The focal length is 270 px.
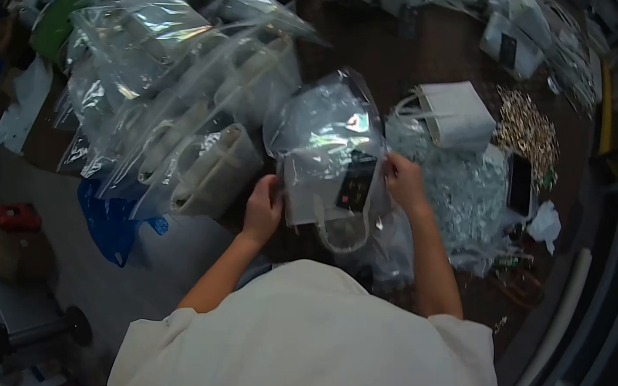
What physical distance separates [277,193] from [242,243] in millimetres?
120

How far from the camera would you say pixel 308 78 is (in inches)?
25.04

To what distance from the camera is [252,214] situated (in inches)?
18.38

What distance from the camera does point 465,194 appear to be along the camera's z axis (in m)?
0.54

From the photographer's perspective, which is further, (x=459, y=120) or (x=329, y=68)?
(x=329, y=68)

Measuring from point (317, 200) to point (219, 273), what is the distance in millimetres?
217

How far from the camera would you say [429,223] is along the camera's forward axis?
16.51 inches

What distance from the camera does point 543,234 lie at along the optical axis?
508 millimetres

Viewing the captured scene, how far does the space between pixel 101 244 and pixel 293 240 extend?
1.24 metres

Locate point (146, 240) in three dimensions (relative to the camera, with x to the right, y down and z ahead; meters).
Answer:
(-0.924, 0.266, 1.304)

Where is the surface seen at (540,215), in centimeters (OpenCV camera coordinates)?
(63.5, 5.6, 52.4)

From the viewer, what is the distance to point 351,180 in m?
0.48

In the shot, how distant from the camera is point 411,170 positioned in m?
0.45

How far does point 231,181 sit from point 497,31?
825 millimetres

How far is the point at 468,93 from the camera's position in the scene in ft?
1.64

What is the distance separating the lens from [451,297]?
1.172 feet

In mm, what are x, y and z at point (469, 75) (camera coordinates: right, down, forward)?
(463, -346, 617)

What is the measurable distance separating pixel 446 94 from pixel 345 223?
37.4cm

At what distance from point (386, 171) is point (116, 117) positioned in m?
0.55

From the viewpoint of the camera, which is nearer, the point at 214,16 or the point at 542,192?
the point at 214,16

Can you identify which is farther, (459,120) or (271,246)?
(271,246)
